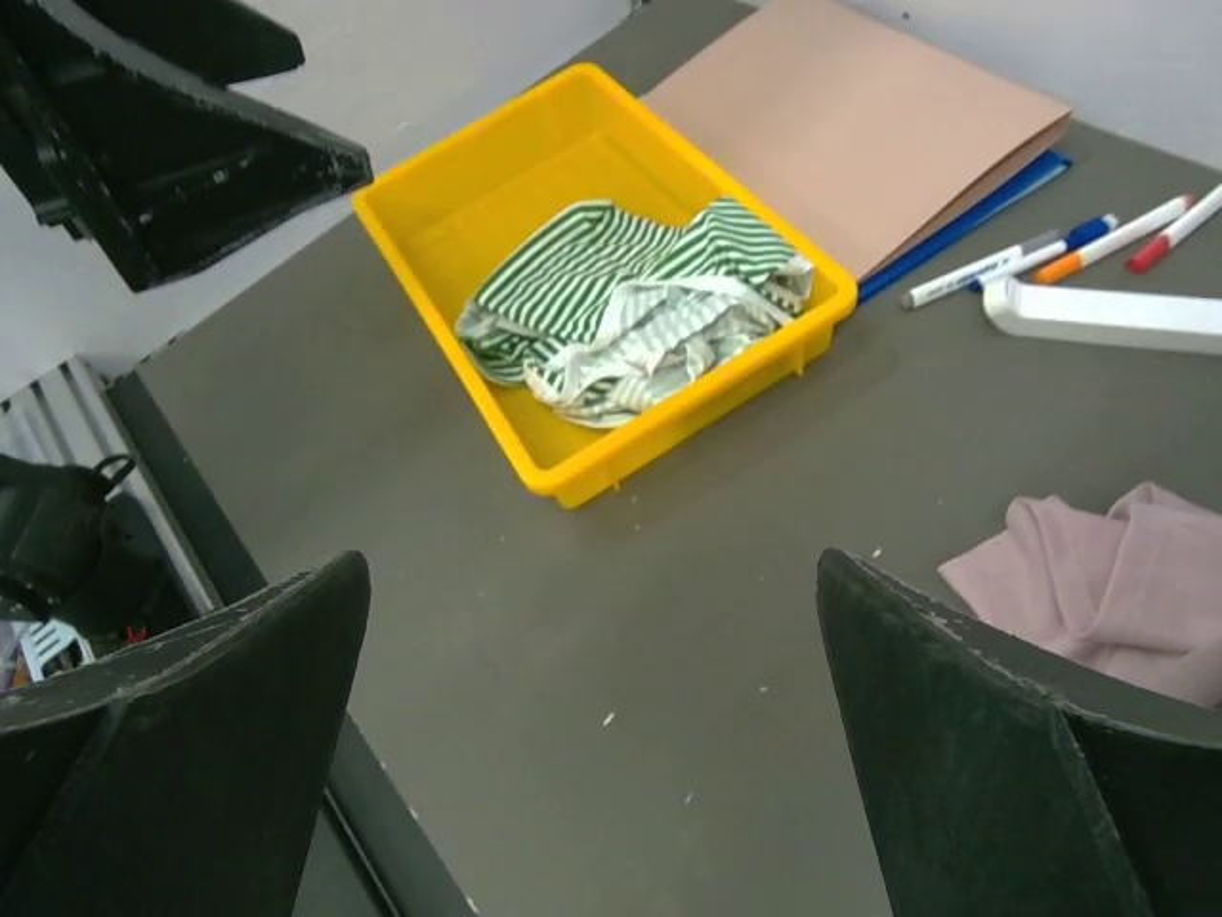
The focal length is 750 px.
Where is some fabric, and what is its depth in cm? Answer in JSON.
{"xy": [1117, 591], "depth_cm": 37.1}
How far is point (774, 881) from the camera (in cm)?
37.2
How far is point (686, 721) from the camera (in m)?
0.421
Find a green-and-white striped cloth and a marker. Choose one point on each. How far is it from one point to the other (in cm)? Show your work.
Green-and-white striped cloth: pixel (613, 306), depth ≈ 52.7 cm
Marker: pixel (1152, 220), depth ≈ 51.9 cm
Offset in the image plane ≈ 38.3 cm
Depth offset = 52.7 − 51.9 = 0.8 cm
Total distance = √(offset in the image plane² + depth offset²) = √(38.3² + 0.8²) = 38.3 cm
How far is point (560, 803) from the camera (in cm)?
41.3
